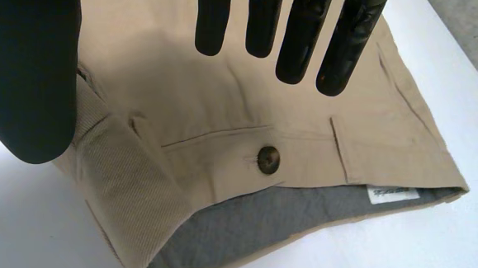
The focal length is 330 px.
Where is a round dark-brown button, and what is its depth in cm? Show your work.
Location: (270, 159)
Opposite edges: (268, 146), (268, 175)
Apparent size = 175 - 146 = 29 px
Physical size ≈ 2.1 cm
Distance from the camera = focal length * physical size / apparent size = 330 * 2.1 / 29 = 23.9 cm
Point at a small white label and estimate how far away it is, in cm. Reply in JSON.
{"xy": [394, 194], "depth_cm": 28.2}
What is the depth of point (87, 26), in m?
0.205
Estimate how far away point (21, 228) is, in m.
0.146
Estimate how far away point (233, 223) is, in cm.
19.8
